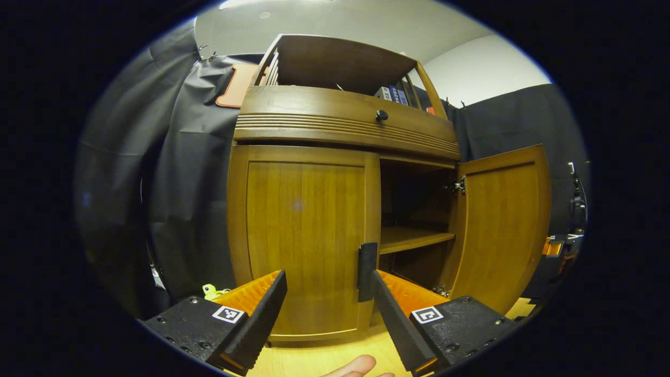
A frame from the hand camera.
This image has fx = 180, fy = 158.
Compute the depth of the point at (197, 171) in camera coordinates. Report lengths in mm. 499
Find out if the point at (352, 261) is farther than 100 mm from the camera Yes
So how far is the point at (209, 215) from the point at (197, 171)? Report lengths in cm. 19.4
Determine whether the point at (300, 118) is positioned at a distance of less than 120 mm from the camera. No
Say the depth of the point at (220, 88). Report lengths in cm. 56.8
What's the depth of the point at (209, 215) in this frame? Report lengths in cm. 53.2
